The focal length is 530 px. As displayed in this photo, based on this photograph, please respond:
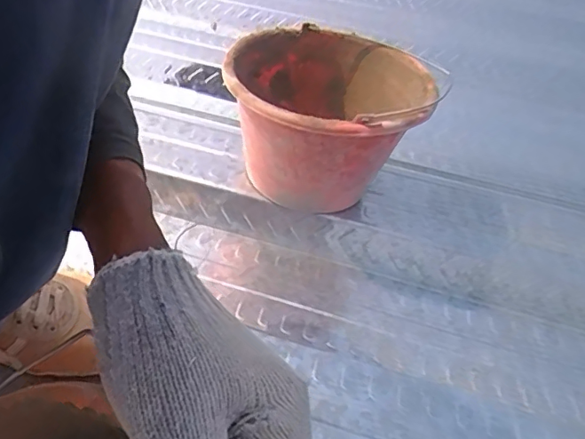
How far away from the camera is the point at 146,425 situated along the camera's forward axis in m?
0.20

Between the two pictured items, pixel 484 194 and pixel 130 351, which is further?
pixel 484 194

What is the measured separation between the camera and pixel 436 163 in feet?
2.92

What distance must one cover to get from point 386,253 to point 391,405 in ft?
0.73

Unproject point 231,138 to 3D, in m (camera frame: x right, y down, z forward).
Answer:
(-0.092, -0.121, 0.772)

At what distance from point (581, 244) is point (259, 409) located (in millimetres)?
618

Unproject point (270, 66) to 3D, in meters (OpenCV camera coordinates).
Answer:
(-0.030, -0.200, 0.684)

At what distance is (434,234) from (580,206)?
29.9 centimetres

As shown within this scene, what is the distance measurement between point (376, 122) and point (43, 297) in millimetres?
363

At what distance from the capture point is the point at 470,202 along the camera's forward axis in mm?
738

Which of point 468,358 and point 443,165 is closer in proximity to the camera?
point 468,358

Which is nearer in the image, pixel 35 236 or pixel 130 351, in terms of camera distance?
pixel 130 351

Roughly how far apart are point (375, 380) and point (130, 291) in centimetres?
34.1

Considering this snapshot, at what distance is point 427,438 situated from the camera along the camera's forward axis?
0.48m

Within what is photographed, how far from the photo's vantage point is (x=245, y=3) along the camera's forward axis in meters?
1.20

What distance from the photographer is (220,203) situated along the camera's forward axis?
0.70 metres

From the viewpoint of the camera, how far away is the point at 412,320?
2.114 feet

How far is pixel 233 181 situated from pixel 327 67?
0.20 meters

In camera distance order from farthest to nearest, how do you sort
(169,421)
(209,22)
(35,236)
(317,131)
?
(209,22)
(317,131)
(35,236)
(169,421)

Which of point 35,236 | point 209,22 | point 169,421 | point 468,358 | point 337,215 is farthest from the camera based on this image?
point 209,22

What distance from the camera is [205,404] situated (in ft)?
0.70

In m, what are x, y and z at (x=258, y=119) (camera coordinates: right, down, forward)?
(-0.039, -0.111, 0.582)

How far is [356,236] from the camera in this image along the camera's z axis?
68.0cm
